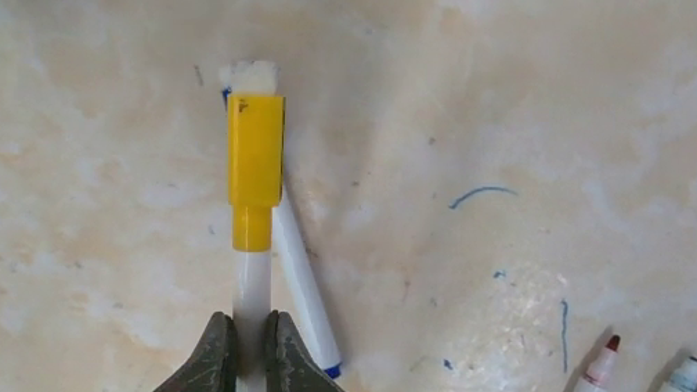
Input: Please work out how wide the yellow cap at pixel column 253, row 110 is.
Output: Roughly 0.4 inches.
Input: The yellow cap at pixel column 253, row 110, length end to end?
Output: 1.3 inches.
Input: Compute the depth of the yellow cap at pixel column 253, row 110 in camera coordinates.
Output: Estimated at 4.9 inches.
